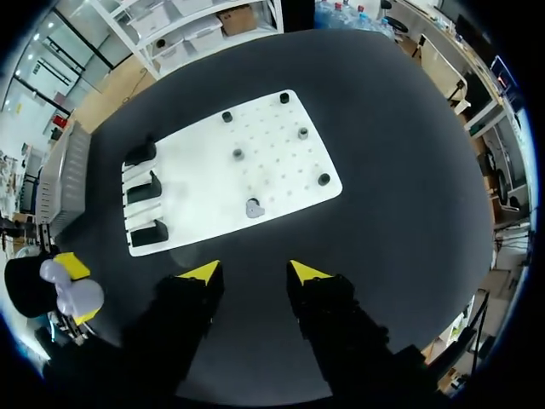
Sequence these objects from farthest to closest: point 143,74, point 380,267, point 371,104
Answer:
point 143,74
point 371,104
point 380,267

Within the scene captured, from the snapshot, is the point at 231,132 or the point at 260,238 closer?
the point at 260,238

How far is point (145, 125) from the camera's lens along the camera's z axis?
0.830 ft

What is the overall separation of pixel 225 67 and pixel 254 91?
94 mm

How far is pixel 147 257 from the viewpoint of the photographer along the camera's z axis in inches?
8.19

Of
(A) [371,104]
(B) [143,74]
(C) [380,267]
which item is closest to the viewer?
(C) [380,267]

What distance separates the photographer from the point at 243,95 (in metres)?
0.231

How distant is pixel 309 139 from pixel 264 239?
0.128 metres

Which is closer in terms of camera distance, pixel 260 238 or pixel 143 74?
pixel 260 238

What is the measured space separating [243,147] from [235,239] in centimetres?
10.8

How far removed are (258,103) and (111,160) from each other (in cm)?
29.6

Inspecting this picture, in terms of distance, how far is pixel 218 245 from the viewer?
19.8cm

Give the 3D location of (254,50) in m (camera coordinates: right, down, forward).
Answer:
(-0.014, -0.278, 0.253)

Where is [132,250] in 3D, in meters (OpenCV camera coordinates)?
(-0.188, 0.075, 0.205)

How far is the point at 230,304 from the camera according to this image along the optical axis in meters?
0.184

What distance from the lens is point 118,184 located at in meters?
0.238

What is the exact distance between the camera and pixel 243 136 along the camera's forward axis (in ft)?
0.698

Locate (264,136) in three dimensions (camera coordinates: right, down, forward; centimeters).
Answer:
(0.3, -7.5, 20.9)

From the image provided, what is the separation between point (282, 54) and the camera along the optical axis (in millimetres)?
242

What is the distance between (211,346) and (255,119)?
30.9cm

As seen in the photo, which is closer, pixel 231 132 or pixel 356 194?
pixel 356 194

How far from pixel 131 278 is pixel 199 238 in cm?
15.1

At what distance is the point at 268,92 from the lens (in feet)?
0.743
